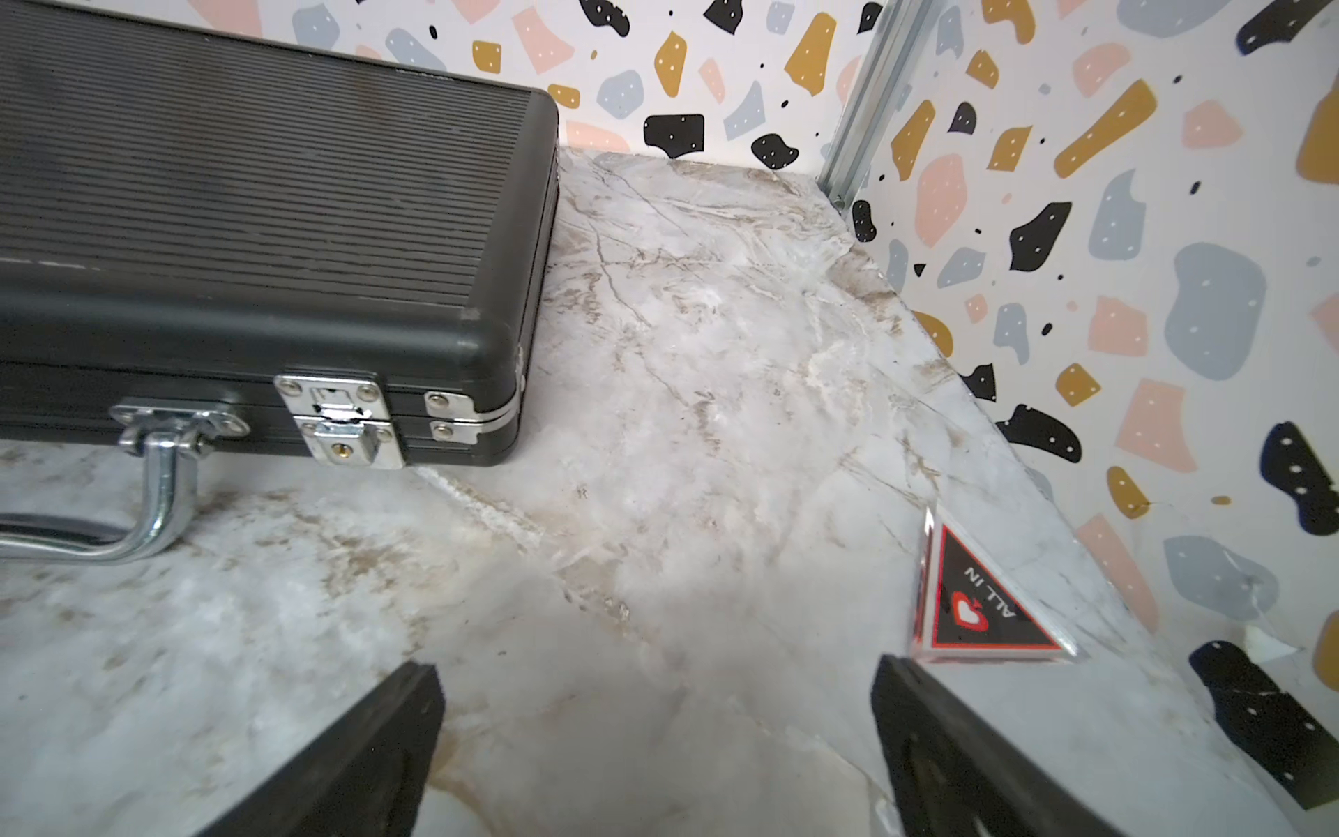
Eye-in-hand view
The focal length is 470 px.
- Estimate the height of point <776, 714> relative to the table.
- Approx. 0 mm.
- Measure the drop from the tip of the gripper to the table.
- Approx. 58 mm.
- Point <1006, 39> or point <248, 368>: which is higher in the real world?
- Point <1006, 39>.
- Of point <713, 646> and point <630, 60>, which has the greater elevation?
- Point <630, 60>.
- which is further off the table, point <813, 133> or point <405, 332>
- Point <405, 332>.
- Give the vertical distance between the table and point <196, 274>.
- Approx. 64 mm.
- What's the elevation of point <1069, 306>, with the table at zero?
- Approx. 35 mm.
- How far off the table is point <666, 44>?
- Approx. 61 mm.
